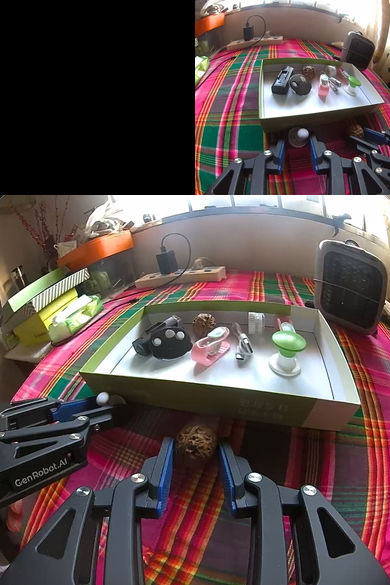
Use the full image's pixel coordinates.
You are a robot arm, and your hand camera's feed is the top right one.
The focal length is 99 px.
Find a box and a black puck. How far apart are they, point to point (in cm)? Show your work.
Box: at (313, 118), depth: about 11.9 cm
Black puck: at (299, 85), depth: about 16.5 cm
Difference in the image plane: about 5.5 cm
Depth difference = 16.5 - 11.9 = 4.6 cm
Straight-line distance = sqrt(difference in the image plane^2 + depth difference^2) = sqrt(5.5^2 + 4.6^2) = 7.2 cm
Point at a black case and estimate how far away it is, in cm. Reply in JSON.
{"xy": [282, 80], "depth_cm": 16.2}
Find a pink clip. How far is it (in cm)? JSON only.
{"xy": [323, 85], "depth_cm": 17.6}
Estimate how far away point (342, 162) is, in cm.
6.8
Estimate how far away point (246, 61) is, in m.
0.238
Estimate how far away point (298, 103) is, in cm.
16.3
